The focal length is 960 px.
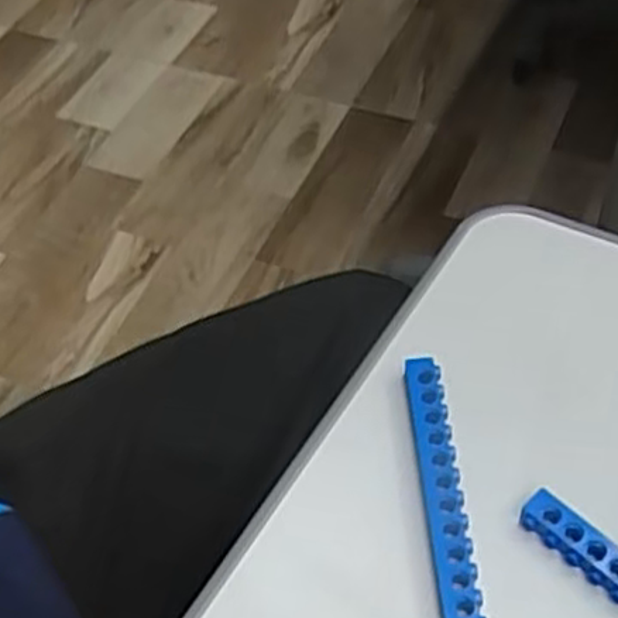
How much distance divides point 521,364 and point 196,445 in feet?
0.723

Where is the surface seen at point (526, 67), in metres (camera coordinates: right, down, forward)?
(0.304, -0.337, 1.342)

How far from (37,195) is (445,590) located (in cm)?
118.4

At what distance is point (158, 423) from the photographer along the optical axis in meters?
0.509

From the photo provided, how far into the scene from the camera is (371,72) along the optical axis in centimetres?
146.6

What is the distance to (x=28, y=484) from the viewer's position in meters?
0.473

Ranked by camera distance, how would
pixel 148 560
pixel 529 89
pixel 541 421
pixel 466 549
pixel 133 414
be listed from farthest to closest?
pixel 529 89 → pixel 133 414 → pixel 148 560 → pixel 541 421 → pixel 466 549

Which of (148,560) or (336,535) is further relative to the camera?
(148,560)

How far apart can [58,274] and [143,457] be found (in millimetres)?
806

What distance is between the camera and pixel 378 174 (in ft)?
4.143

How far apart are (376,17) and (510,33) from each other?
32.1cm

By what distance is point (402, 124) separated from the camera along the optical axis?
4.403 ft

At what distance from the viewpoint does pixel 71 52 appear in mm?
1583

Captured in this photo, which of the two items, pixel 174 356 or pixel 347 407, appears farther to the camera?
pixel 174 356

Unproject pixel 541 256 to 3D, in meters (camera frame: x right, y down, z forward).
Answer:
(0.086, -0.020, 0.354)

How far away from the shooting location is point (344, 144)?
1329 mm

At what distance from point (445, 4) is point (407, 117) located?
0.251m

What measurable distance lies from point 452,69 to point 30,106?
25.45 inches

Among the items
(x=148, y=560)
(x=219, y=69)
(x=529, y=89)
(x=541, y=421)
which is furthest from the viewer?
(x=219, y=69)

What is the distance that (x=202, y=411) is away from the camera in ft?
1.692

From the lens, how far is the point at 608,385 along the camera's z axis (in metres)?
0.311

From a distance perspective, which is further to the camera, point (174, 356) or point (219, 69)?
point (219, 69)

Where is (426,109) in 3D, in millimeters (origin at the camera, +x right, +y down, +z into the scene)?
(169, -286, 1381)
